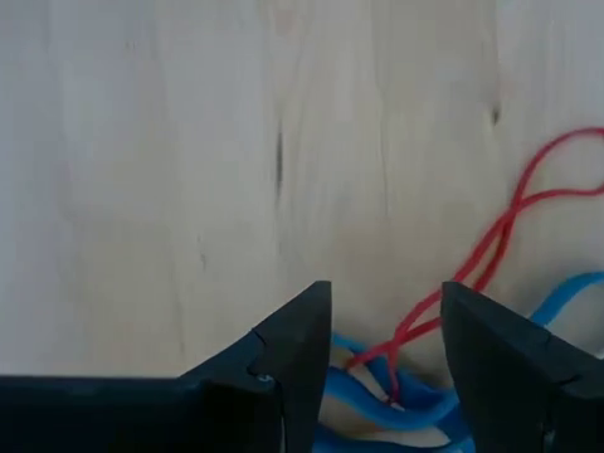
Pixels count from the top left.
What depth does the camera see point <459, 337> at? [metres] ~0.089m
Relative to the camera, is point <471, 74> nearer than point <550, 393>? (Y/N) N
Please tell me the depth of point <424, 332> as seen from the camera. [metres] ~0.166m
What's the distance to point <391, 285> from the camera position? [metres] ~0.168m
